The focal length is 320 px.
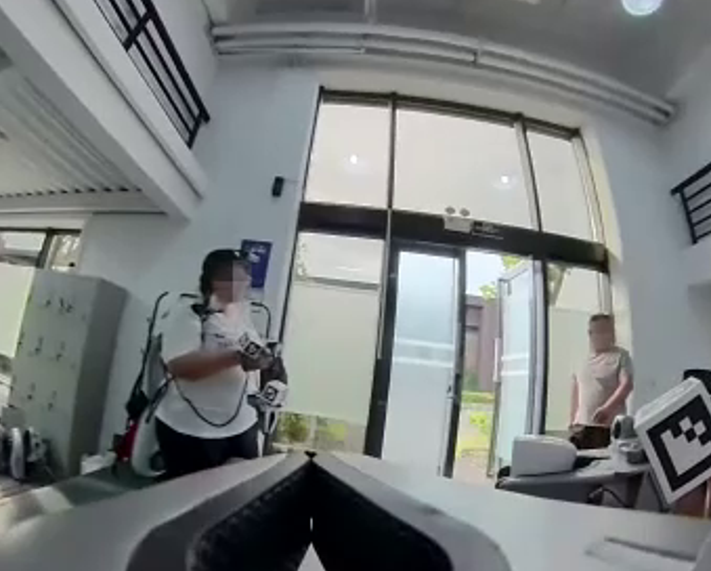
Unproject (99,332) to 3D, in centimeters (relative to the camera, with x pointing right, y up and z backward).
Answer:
(-222.5, -40.7, -222.4)

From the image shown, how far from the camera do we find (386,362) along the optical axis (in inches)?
112.25

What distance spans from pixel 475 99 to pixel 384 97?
1155mm

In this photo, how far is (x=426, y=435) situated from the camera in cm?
272.4

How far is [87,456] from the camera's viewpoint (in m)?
2.004

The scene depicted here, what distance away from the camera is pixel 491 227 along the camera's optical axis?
10.614ft

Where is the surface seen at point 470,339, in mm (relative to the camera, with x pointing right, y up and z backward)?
(1208, -550, -3222)

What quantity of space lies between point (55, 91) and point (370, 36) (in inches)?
130.94

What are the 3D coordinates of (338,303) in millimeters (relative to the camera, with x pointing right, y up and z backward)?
(-158, -170, -3015)

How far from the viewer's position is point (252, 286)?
2.681m

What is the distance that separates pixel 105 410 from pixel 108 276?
135.1 centimetres

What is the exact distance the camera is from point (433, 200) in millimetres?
3360

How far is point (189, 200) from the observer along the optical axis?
276.6cm

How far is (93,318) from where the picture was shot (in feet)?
7.031

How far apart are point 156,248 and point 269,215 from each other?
1190 millimetres

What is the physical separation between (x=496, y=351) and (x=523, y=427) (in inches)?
34.26

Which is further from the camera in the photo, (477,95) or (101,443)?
(477,95)

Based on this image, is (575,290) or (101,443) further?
(575,290)

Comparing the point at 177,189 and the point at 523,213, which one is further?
the point at 523,213

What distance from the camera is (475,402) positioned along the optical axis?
3191mm

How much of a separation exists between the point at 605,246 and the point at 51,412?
19.271 ft
